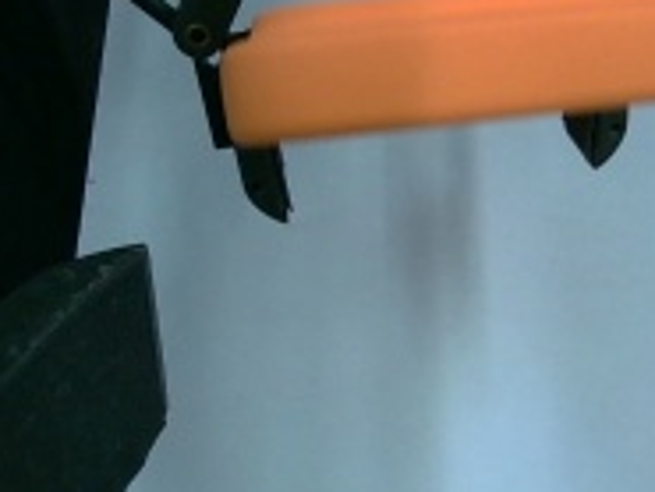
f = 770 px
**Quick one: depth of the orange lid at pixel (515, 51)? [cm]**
Estimated at 8.2 centimetres.

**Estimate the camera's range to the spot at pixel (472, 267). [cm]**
About 26.1 centimetres.

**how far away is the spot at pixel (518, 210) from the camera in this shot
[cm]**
About 26.7 centimetres.

